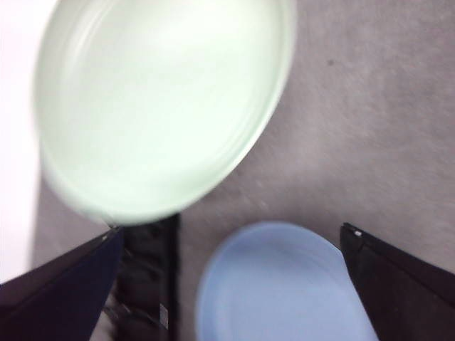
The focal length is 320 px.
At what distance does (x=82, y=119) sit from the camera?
262 millimetres

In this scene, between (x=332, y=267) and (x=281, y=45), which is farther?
(x=281, y=45)

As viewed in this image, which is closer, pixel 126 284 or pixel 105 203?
pixel 126 284

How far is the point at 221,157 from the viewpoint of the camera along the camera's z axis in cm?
21.7

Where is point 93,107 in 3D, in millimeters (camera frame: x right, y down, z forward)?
(-107, -50, 262)

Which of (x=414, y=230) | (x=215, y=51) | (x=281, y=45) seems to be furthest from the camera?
(x=414, y=230)

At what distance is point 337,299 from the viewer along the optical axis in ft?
0.303

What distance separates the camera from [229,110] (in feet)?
0.729

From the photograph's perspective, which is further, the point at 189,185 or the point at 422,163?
the point at 422,163

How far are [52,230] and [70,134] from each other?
1.527ft

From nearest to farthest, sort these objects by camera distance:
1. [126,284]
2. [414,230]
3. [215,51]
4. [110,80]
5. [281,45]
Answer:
[126,284], [281,45], [215,51], [110,80], [414,230]

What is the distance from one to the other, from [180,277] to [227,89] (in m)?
0.296

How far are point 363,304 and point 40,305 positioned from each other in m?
0.070

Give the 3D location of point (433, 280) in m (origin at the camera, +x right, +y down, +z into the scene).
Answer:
(0.043, 0.023, 0.066)

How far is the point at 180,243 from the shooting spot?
1.450 ft

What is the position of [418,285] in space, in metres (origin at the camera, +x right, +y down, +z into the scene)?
(0.039, 0.024, 0.066)

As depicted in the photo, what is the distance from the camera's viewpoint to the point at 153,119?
0.799ft

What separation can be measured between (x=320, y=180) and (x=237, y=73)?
16.7 centimetres

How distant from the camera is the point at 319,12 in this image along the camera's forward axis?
383 mm

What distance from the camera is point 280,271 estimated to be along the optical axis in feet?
1.122

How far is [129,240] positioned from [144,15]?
0.954ft

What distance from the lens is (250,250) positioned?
14.20 inches

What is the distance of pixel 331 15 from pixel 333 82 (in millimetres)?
85
